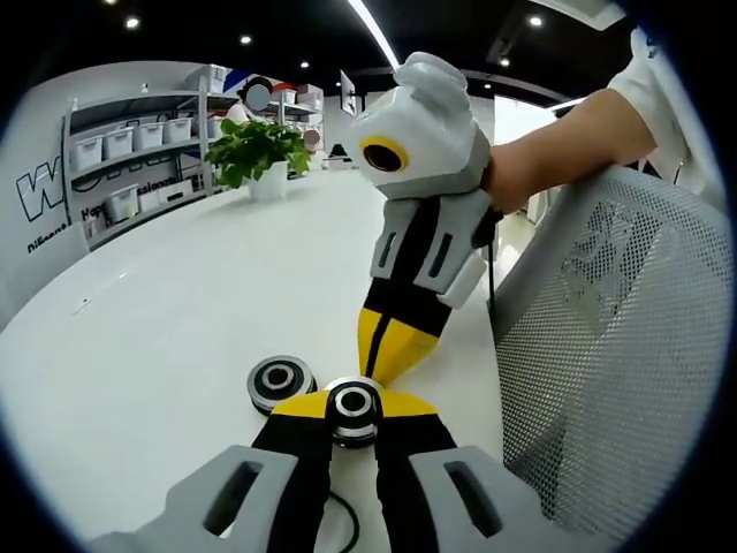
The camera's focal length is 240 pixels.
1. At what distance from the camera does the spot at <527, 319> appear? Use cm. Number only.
17.4
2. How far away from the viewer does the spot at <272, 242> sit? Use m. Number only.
0.381
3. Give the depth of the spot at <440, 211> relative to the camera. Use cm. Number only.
13.6
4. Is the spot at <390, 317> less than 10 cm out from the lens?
no
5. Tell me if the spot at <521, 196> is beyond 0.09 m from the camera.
yes
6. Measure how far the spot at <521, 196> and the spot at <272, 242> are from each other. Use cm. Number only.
35.6
